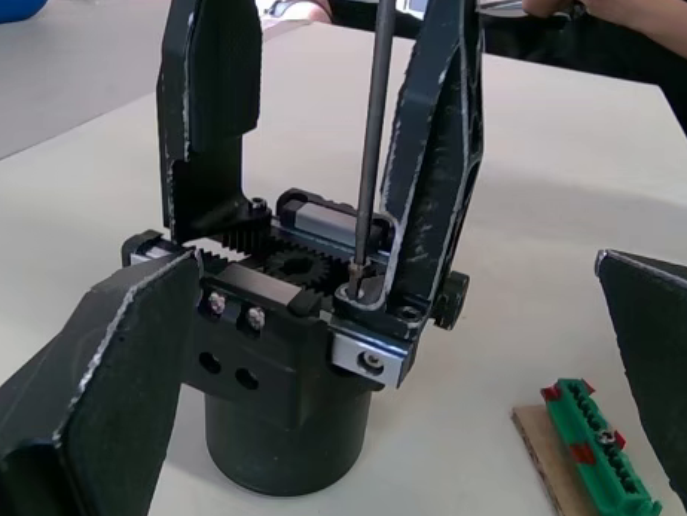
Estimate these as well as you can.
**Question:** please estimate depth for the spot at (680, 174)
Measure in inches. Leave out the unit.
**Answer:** 15.2

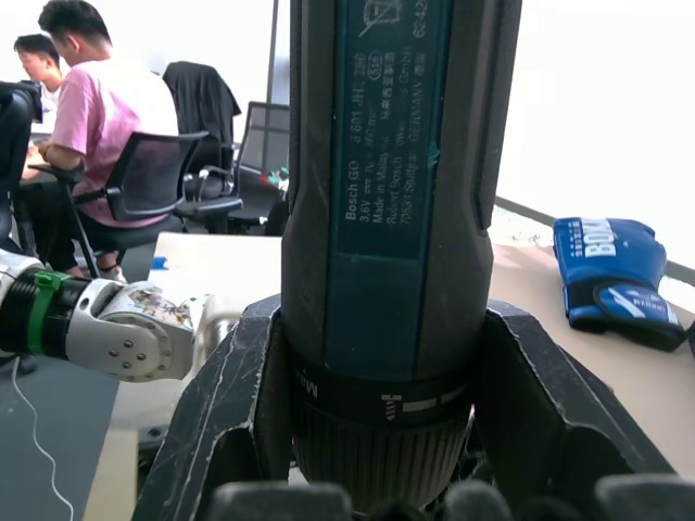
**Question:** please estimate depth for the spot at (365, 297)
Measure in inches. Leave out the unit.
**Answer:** 2.6

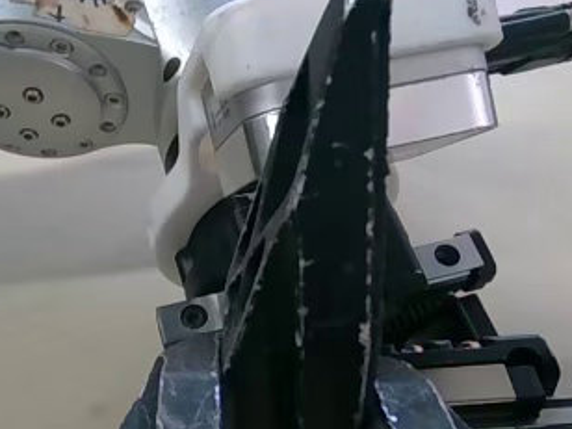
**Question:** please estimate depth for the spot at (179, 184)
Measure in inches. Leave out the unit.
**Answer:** 6.3

